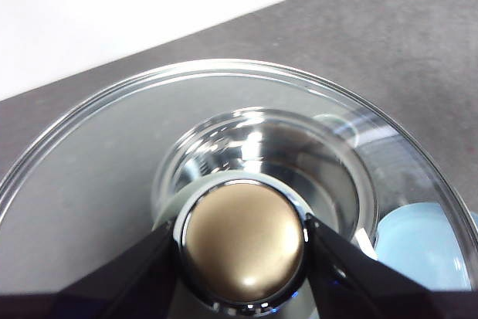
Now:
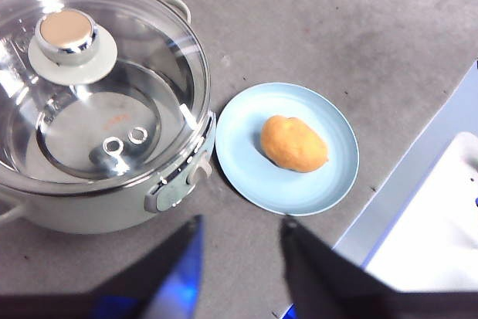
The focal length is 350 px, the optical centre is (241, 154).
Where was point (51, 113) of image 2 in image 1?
hidden
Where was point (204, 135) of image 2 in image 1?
hidden
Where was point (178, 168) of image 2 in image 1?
hidden
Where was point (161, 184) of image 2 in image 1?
hidden
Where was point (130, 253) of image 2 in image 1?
out of view
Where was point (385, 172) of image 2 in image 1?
out of view
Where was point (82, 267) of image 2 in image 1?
out of view
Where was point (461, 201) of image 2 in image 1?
out of view
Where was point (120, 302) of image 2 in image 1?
on the gripper
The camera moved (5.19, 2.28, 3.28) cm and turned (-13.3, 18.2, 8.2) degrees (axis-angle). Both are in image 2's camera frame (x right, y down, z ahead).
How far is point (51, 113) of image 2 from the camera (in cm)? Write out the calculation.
Match in image 1: hidden, so can't triangulate
Depth ≈ 41.8 cm
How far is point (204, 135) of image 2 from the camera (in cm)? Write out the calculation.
Match in image 1: hidden, so can't triangulate
Depth ≈ 35.2 cm
